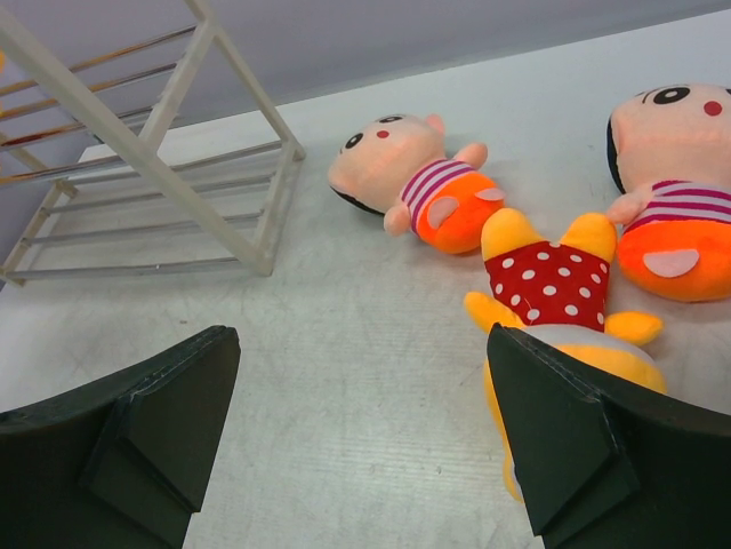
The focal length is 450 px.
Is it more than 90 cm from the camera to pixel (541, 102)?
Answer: No.
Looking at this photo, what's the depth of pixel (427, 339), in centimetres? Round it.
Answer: Roughly 39 cm.
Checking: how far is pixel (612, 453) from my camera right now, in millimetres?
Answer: Roughly 75 mm.
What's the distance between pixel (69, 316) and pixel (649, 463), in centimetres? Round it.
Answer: Roughly 68 cm.
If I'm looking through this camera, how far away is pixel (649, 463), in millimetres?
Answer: Roughly 65 mm.
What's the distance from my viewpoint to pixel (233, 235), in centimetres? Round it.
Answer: Roughly 45 cm.
